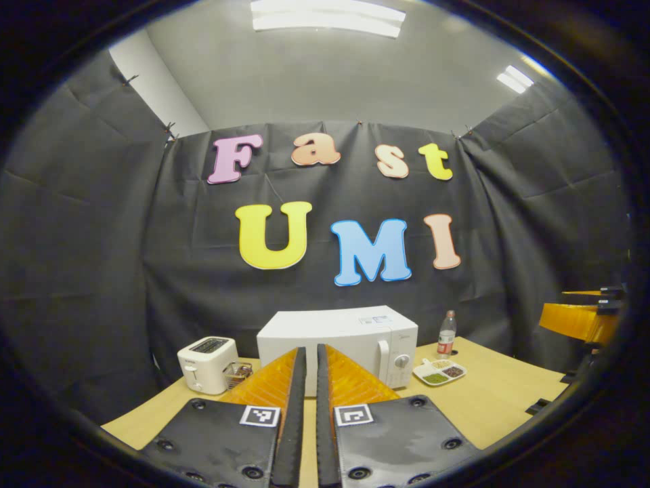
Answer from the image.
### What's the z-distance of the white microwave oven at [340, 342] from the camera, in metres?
It's 0.497 m away.

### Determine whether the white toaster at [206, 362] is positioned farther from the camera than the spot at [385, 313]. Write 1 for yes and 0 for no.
0

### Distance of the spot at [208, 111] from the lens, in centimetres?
It's 197.3 cm away.

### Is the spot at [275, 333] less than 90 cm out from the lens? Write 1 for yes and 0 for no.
1

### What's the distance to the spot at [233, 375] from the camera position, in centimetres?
48.7 cm.

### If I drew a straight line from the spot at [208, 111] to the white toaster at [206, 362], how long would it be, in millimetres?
Just about 2991 mm.

